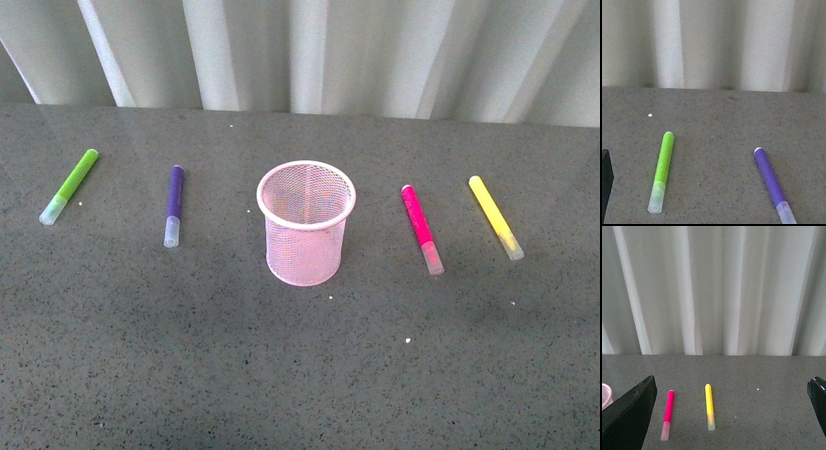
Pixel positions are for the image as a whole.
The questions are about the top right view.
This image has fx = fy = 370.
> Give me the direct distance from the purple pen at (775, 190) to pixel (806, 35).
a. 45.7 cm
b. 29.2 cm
b.
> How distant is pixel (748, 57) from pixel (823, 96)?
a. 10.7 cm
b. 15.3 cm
b.
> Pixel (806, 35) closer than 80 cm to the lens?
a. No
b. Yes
b.
